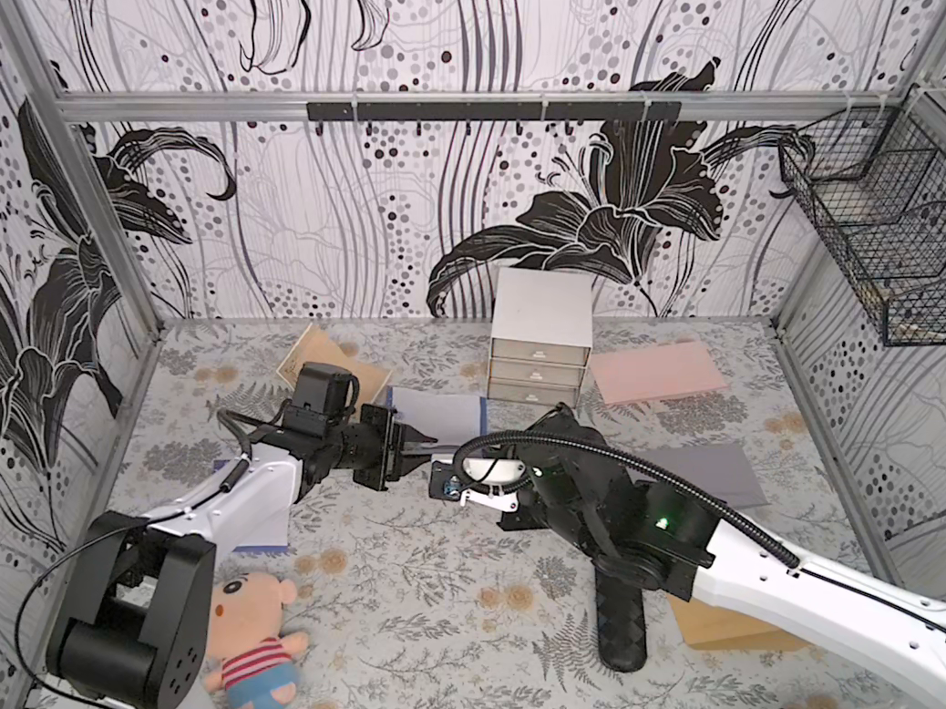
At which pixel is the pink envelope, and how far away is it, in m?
(659, 370), 1.161 m
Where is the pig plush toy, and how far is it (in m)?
(254, 675), 0.782 m
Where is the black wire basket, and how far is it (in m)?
(917, 216), 0.912 m
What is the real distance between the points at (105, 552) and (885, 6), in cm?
108.4
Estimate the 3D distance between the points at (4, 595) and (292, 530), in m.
0.369
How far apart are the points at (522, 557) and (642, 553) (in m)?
0.444
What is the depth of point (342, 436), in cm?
76.7
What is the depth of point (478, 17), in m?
0.867
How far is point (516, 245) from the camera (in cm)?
115.5
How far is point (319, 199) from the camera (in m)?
1.073
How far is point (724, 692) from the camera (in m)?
0.825
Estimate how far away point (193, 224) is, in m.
1.107
